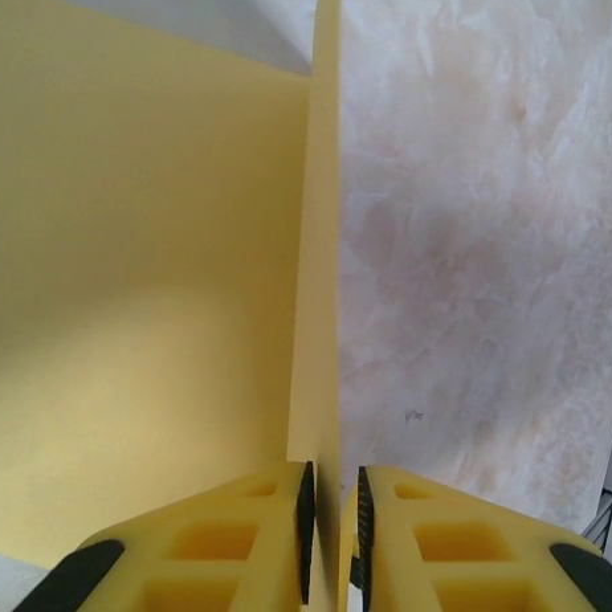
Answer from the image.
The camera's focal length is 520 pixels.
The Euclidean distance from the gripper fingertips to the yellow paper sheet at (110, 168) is eight centimetres.
